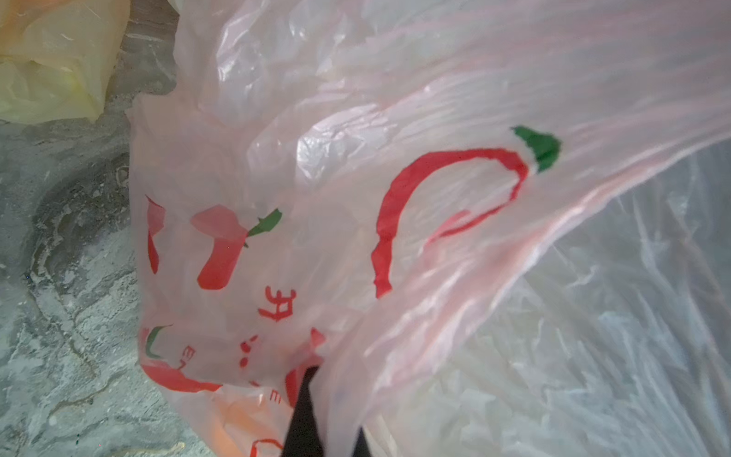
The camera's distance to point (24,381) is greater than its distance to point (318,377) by 9.5 cm.
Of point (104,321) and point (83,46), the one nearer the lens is point (83,46).
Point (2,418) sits 17.4 cm from the camera.
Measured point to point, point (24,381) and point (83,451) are 5.8 cm apart.
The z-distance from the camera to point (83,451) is 19.2 cm.
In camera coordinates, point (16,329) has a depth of 18.0 cm.
